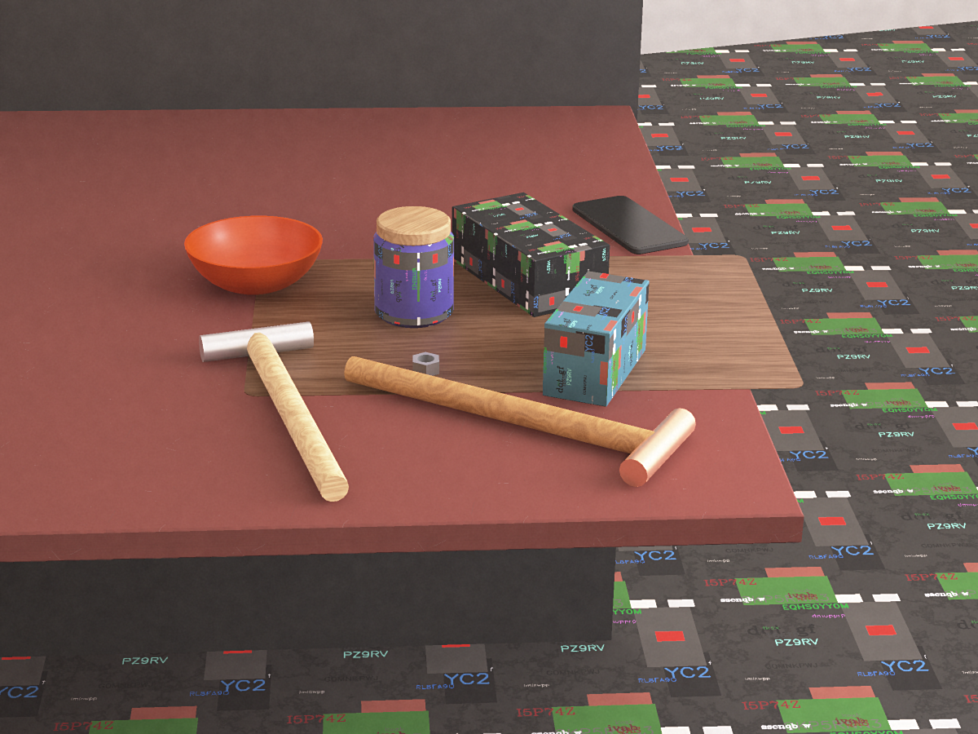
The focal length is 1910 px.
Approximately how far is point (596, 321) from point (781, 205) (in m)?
2.996

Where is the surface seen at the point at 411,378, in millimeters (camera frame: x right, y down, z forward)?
(-73, 10, 1796)

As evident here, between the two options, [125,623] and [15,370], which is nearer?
[15,370]

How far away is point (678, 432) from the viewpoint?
171.1 centimetres

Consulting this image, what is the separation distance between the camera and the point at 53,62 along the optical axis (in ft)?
8.297

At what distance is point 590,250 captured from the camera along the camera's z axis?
198.2 centimetres

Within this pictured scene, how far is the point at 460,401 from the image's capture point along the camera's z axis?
1773 millimetres

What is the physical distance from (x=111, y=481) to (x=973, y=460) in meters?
2.247

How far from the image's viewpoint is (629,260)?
6.952ft

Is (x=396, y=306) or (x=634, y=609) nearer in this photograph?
(x=396, y=306)

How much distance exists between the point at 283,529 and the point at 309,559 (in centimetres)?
131.0

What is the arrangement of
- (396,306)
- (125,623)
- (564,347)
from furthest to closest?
(125,623) > (396,306) > (564,347)

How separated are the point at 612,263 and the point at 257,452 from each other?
1.843 ft

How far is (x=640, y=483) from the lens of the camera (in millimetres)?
1660

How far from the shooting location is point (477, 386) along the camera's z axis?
6.017ft

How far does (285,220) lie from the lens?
6.849 feet

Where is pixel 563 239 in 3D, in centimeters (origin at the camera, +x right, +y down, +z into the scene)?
(7.8, -13.4, 200.3)
